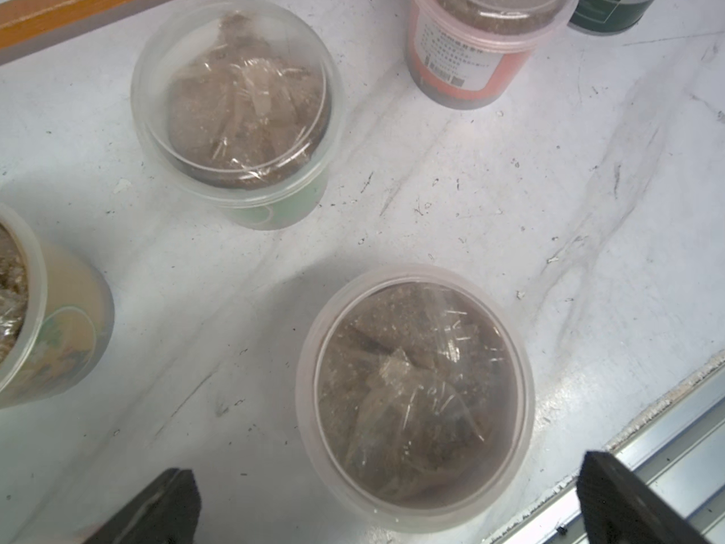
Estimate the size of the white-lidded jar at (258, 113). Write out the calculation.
True size ≈ 7.9 cm
Edge pixels: (147, 44), (331, 159)
Apparent size = √((331 − 147)² + (159 − 44)²) = 217 px
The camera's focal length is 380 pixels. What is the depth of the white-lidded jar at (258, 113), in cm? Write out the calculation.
Distance from the camera = focal length × true size ÷ apparent size = 380 × 7.9 ÷ 217 = 13.8 cm
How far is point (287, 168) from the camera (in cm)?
13.3
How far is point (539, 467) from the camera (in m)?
0.178
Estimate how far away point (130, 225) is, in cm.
18.5
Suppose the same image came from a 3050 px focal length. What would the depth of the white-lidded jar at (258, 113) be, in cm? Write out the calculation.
Distance from the camera = focal length × true size ÷ apparent size = 3050 × 7.9 ÷ 217 = 111.0 cm
